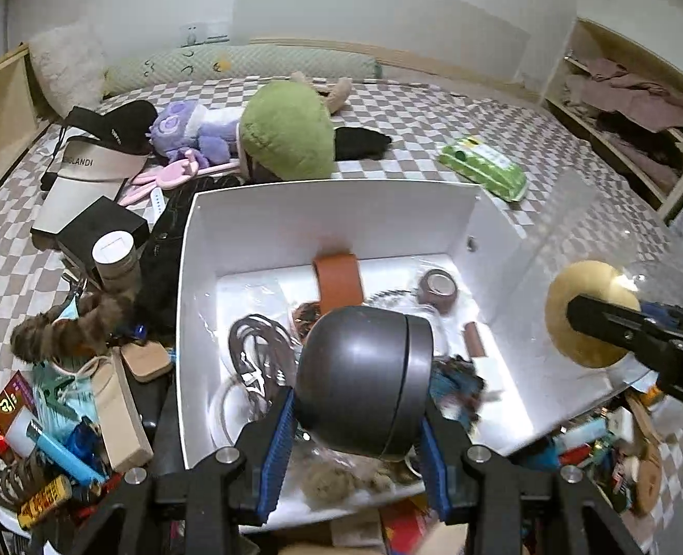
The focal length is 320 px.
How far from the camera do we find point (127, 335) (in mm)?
247

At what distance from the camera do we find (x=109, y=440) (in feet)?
0.523

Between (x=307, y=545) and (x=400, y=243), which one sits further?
(x=400, y=243)

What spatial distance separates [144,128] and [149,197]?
0.143 meters

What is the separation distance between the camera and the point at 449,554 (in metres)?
0.158

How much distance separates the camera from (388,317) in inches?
4.36

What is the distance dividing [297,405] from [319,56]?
993 mm

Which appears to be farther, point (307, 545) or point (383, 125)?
point (383, 125)

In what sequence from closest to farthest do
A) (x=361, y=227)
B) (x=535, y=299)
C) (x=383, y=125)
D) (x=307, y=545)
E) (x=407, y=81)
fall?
(x=307, y=545), (x=535, y=299), (x=361, y=227), (x=383, y=125), (x=407, y=81)

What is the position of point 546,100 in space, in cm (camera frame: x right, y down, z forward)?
(94.7, -87.3, 110.4)

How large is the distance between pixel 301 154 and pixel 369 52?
0.751m

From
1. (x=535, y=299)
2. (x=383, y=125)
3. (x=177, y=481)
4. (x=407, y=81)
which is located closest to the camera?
(x=177, y=481)

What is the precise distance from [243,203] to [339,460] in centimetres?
22.1

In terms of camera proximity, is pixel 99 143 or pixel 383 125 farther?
pixel 383 125

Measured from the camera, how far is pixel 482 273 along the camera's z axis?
1.090 ft

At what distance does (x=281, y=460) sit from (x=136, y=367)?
0.220 metres

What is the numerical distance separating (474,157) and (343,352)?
537 millimetres

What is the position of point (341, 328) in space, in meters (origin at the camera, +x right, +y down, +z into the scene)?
(0.000, 0.017, 0.106)

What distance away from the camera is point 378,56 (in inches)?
33.49

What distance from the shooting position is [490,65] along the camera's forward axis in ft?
3.137

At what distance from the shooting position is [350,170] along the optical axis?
50.0 centimetres

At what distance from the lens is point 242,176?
1.394 feet

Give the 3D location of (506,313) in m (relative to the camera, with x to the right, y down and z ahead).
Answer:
(0.170, 0.034, 0.297)
